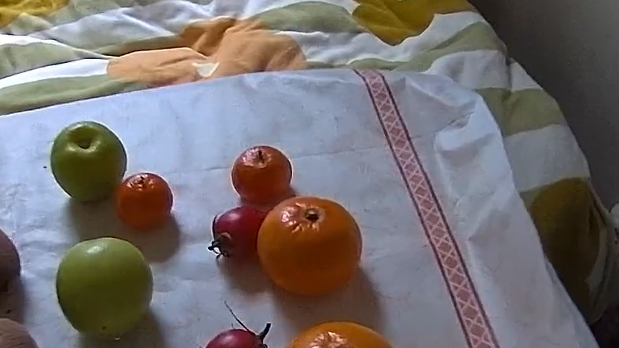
1. Which way must the camera pan, right or left, for the apple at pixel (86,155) to arrive at the middle of the frame?
left
2. If the camera rolled a half turn around its lens axis, which side of the image would the apple be on, right or left?
right
